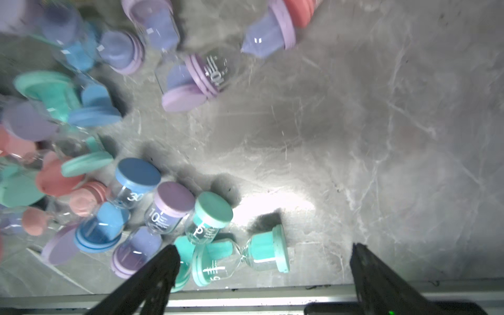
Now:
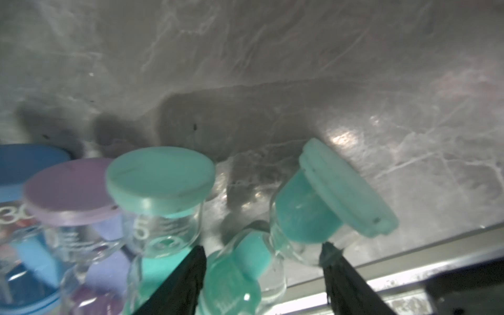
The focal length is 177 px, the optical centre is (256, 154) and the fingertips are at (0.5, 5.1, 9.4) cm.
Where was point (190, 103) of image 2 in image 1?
[232, 179]
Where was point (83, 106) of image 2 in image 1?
[182, 157]
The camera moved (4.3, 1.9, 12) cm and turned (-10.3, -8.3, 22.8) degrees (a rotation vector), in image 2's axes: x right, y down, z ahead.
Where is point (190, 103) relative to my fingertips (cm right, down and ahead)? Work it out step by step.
Same point in image 1: (232, 179)
Lens distortion: small
Without the rotation = (232, 179) rotated by (10.3, 8.3, -22.8) degrees = (262, 150)
Shift in x = 262 - 190 = 72 px
Pixels from centre = 262 - 256 = 6 px
Depth = (focal length * move right - pixels from centre * move ahead) / shift = (177 * 4.3 - 6 * 12) / 72 = (761.1 - 72) / 72 = 689.1 / 72 = 9.6 cm
Right of the camera ~ -3.6 cm
Down from the camera ~ -2.6 cm
From the fingertips = (right, down, depth) - fingertips = (-3.6, -2.6, 9.6) - (0.5, 5.1, 9.4) = (-4.1, -7.7, 0.2) cm
Between the fingers? no
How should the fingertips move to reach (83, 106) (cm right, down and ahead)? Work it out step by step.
Same point in image 1: (182, 157)
Lens distortion: small
Without the rotation = (182, 157) rotated by (10.3, 8.3, -22.8) degrees = (210, 149)
Shift in x = 210 - 83 = 127 px
Pixels from centre = 210 - 256 = -46 px
Depth = (focal length * move right - pixels from centre * move ahead) / shift = (177 * 4.3 - (-46) * 12) / 127 = (761.1 - (-552)) / 127 = 1313.1 / 127 = 10.3 cm
Right of the camera ~ -10.1 cm
Down from the camera ~ -2.6 cm
From the fingertips = (right, down, depth) - fingertips = (-10.1, -2.6, 10.3) - (0.5, 5.1, 9.4) = (-10.6, -7.7, 0.9) cm
Between the fingers? no
